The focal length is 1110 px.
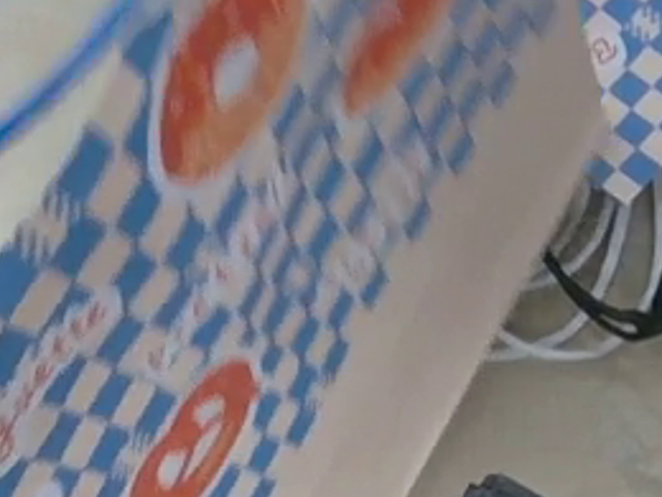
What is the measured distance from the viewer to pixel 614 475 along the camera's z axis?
0.452 metres

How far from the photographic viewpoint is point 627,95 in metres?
0.453

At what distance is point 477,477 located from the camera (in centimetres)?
45.3

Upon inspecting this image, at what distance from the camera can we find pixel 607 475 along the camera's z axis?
452mm

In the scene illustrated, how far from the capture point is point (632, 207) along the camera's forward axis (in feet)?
1.546
